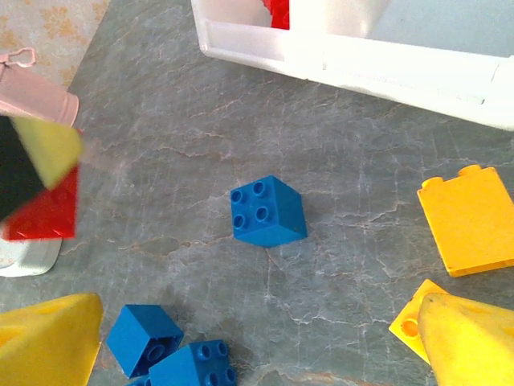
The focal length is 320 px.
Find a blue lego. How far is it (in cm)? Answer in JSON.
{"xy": [268, 219], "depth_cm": 17.5}
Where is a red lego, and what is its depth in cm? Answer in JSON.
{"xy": [46, 217], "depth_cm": 16.4}
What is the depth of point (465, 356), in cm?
7.4
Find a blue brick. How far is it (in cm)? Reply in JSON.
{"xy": [201, 363], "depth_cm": 18.5}
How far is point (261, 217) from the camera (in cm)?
17.9
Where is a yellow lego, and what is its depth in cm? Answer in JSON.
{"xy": [468, 208], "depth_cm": 13.3}
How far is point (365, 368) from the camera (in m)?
0.163
